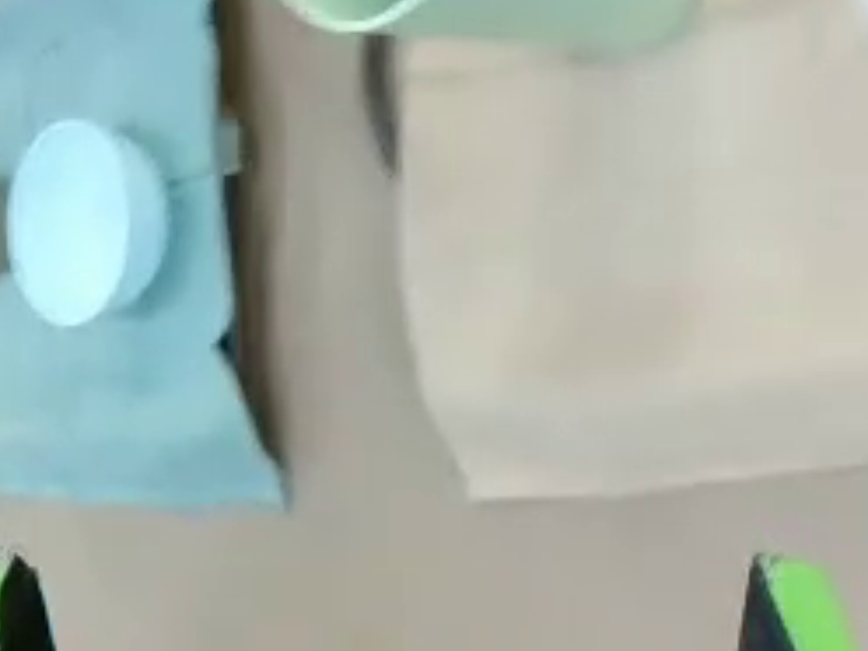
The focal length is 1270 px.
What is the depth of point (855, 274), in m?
0.435
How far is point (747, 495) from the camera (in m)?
0.480
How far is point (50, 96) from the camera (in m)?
0.791
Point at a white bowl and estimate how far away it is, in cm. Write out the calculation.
Location: (89, 197)
Endpoints: (89, 124), (89, 323)
Apparent size = 323 - 124 = 199 px
Actual size: about 10.8 cm
Distance = focal length * actual size / apparent size = 1270 * 10.8 / 199 = 68.9 cm
